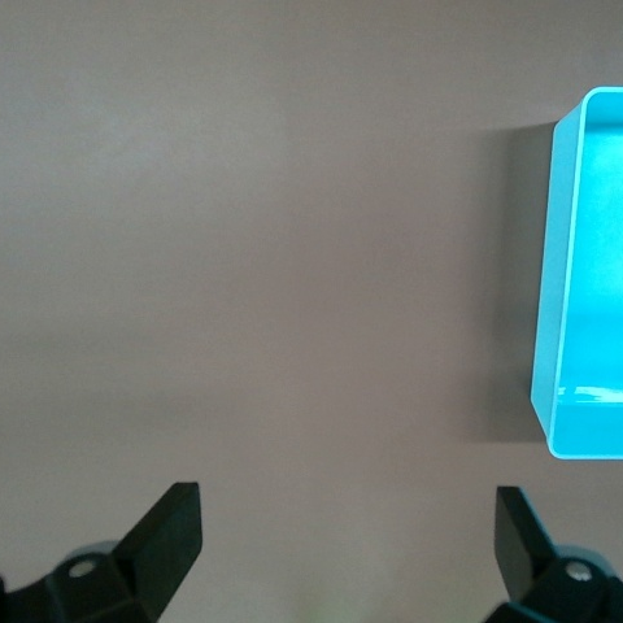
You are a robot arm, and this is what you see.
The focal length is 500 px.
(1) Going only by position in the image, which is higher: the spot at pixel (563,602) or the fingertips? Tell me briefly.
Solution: The fingertips are higher in the image.
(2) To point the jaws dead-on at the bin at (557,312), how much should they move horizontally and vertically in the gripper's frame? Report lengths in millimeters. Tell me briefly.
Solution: Go 167 mm to the right and 28 mm up.
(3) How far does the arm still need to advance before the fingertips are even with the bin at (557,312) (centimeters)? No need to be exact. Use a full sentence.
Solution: Measured along the approach axis, the fingertips are short of the bin at (557,312) by 29 cm.
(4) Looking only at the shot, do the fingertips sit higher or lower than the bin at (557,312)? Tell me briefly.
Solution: The fingertips are lower in the shot.
